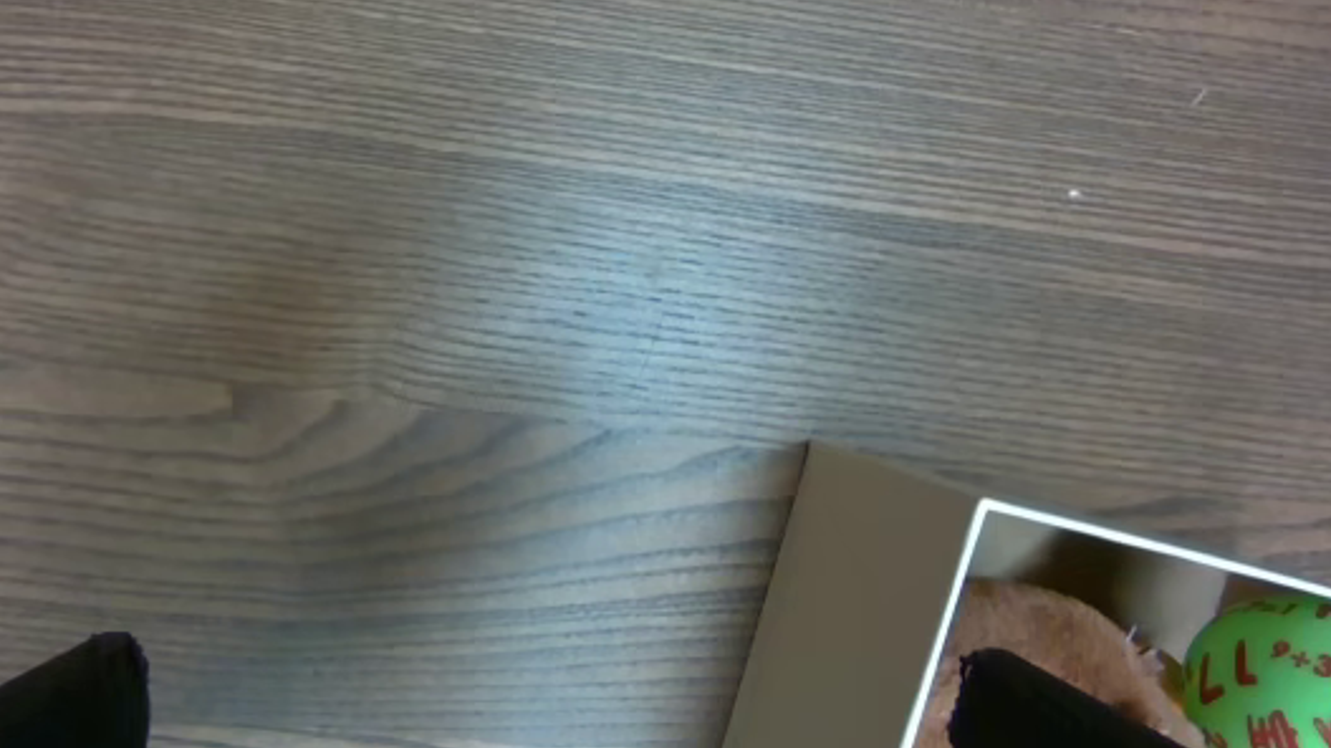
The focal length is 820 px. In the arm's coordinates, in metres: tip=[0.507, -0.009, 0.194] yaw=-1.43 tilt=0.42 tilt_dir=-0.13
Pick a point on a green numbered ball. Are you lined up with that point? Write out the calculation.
Green numbered ball: pixel (1276, 658)
Going straight down, the gripper lands at: (491, 450)
Error right in the image ≈ 0.217 m
Error up in the image ≈ -0.048 m
Image right, in the arm's axes = (cos(yaw), sin(yaw)) = (cos(-1.43), sin(-1.43)) = (0.140, -0.990)
Image up, in the arm's axes = (-sin(yaw), cos(yaw)) = (0.990, 0.140)
Move = error right * image right + error up * image up = 0.217 * (0.140, -0.990) + (-0.048) * (0.990, 0.140) = (-0.017, -0.222) m
Goal = tip + move = (0.507, -0.009) + (-0.017, -0.222) = (0.490, -0.231) m
Length of the move = sqrt((-0.017)^2 + (-0.222)^2) = 0.223 m
Lined up (within 0.02 m)? 0.223 >= 0.02, so no
